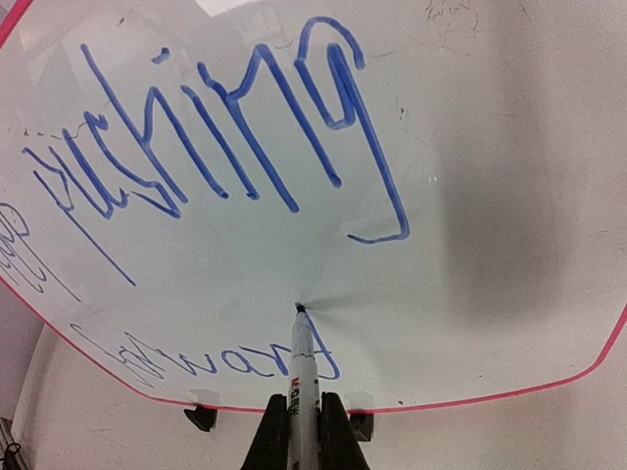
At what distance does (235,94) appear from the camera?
0.09 meters

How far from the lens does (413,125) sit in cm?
8.7

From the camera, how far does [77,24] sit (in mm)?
76

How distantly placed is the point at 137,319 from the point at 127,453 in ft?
0.89

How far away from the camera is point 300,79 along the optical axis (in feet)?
0.27

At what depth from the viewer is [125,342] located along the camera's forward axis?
0.22 metres

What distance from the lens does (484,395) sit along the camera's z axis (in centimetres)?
19.3

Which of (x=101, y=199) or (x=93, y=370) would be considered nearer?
(x=101, y=199)

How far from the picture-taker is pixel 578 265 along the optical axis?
0.359 ft

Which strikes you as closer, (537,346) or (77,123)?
(77,123)

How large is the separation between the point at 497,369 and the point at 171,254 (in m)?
0.19

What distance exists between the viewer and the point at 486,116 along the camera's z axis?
0.08 metres

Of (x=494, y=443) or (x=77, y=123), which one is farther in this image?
(x=494, y=443)

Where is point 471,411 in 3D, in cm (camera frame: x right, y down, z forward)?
(12.3, 13.0, 20.8)

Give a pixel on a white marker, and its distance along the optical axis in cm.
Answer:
(305, 372), 10.4 cm

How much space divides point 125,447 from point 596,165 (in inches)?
19.12

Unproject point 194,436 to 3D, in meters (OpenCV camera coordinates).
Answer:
(-0.115, 0.205, 0.293)

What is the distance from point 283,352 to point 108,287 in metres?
0.11
